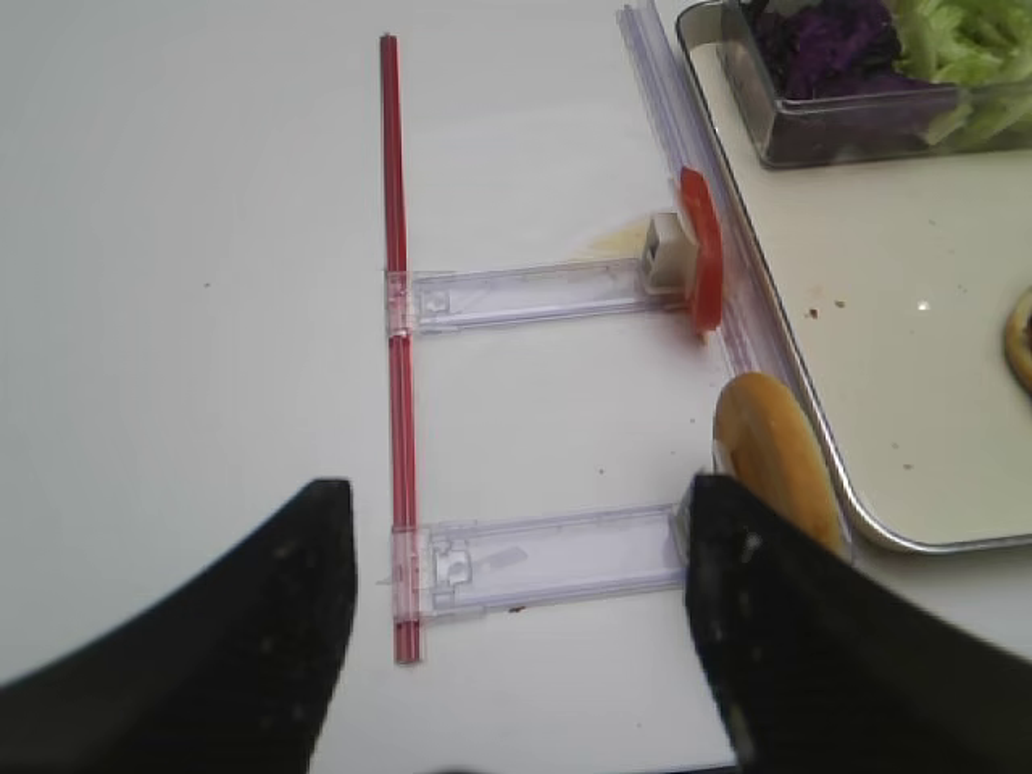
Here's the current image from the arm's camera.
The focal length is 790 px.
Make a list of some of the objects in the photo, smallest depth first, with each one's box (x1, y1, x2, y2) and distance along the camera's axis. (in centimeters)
- brown round cookie: [714, 372, 847, 556]; 27.1 cm
- clear plastic rail: [393, 505, 685, 621]; 33.4 cm
- red plastic piece: [679, 168, 724, 334]; 35.8 cm
- red rod: [381, 35, 421, 664]; 37.5 cm
- clear plastic rail: [387, 256, 684, 335]; 41.2 cm
- clear plastic container: [719, 0, 1032, 168]; 43.8 cm
- green lettuce: [892, 0, 1032, 148]; 46.5 cm
- purple cabbage: [755, 0, 916, 100]; 46.5 cm

